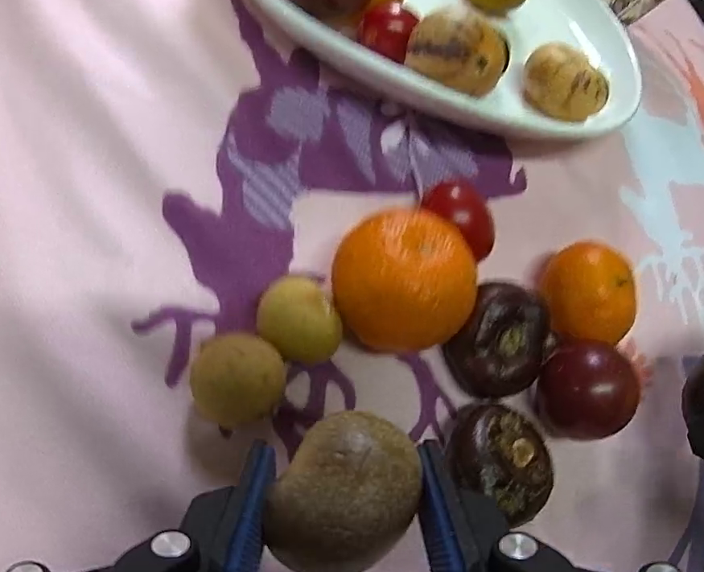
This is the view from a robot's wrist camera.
**Does the spot at pixel (176, 476) sit beyond the 4 in mark from the camera?**
Yes

**Does the spot at pixel (4, 524) sit beyond the 2.2 in mark from the camera?**
Yes

**Does the spot at pixel (84, 105) sit beyond the 9 in mark from the camera?**
No

**Does the spot at pixel (405, 151) sit beyond the 4.1 in mark from the camera?**
Yes

**Does the spot at pixel (682, 224) sit beyond the 6 in mark from the camera?**
Yes

